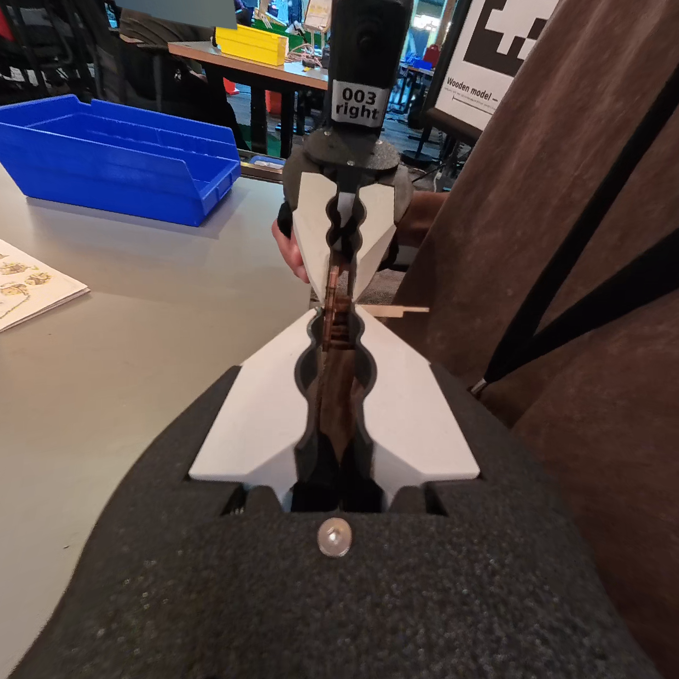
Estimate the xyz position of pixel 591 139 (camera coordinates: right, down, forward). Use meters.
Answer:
(0.123, -0.097, 0.139)

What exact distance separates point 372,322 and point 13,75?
159.77 inches

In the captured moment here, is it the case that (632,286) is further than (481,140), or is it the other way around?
(481,140)

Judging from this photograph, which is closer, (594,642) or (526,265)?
(594,642)

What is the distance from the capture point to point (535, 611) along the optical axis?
42 mm

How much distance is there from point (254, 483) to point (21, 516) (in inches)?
9.81

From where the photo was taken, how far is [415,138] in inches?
173.98

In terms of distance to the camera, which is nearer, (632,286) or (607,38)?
(632,286)

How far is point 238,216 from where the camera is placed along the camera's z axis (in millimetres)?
523

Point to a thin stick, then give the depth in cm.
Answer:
[400, 311], 14.6 cm

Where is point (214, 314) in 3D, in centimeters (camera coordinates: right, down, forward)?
(-15.2, -3.0, 34.7)

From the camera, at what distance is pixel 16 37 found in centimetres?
180.5

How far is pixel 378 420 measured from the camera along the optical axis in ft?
0.25

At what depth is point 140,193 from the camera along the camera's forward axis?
0.43m

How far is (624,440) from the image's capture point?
0.11m

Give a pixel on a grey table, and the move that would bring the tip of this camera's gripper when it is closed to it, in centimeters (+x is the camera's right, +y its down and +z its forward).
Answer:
(110, 367), offset (-22.1, 4.2, 12.3)

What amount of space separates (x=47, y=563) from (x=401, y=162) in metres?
3.91

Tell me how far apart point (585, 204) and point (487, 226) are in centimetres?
5.5

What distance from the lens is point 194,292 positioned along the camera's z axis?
0.37 meters
